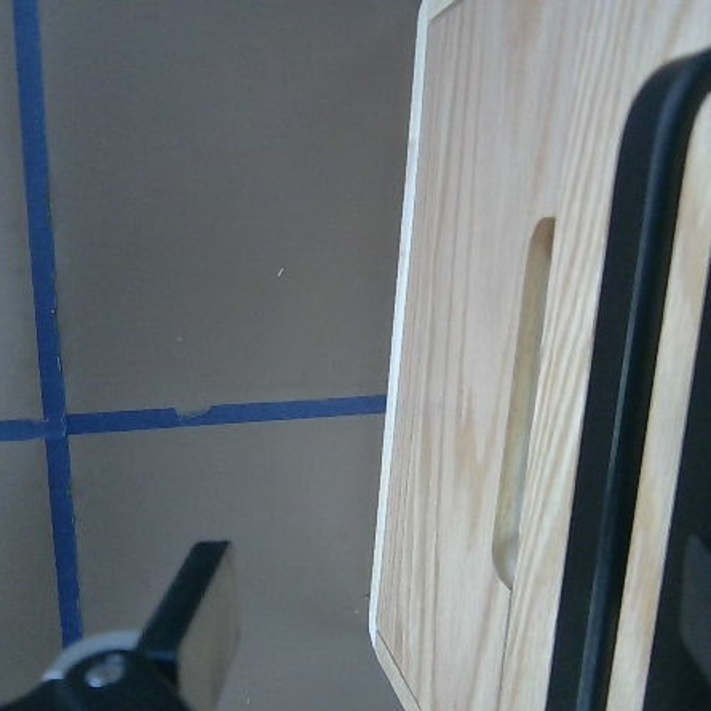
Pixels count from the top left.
[request] How far am I from the handle at x=659, y=123, measured at the fingertips (cm)? Round it. Just the number.
[reply] 9
